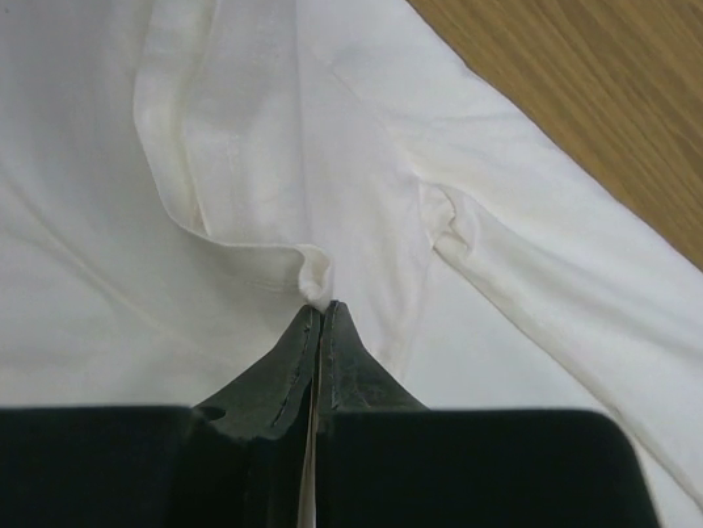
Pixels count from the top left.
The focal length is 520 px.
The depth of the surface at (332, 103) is 24cm.
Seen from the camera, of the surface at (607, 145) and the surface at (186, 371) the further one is the surface at (607, 145).
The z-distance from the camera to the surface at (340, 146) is 24cm.
